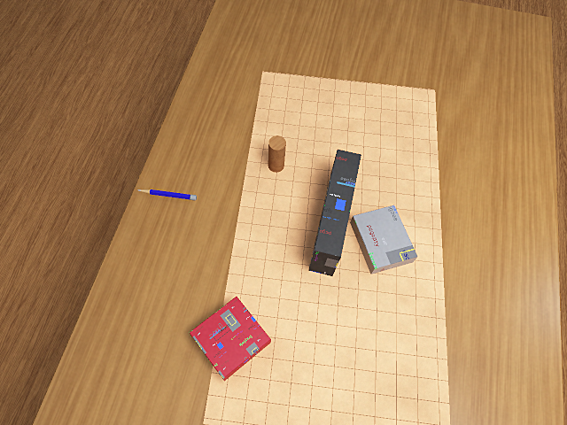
Q1. Estimate the distance between the camera and the pencil located at (169,194).
A1. 774 mm

Q2. Along the viewing direction, how far away is point (56,309)?
A2. 1450 mm

Q3. Give me the direct distance from the box located at (383,239) to the pencil located at (169,194).
A3. 358 mm

Q4. Work out how far the box located at (383,239) is from the camera's viewpoint.
A4. 732 mm

Q5. Along the viewing direction, how far away is point (97,352)?
A5. 666 mm

Q6. What's the depth to point (220,321)?
A6. 663 mm

Q7. Hey, which is nearer the camera, point (314,207) or point (441,415)?
A7. point (441,415)

Q8. I'd like the distance from the camera to point (377,258).
A8. 718 mm

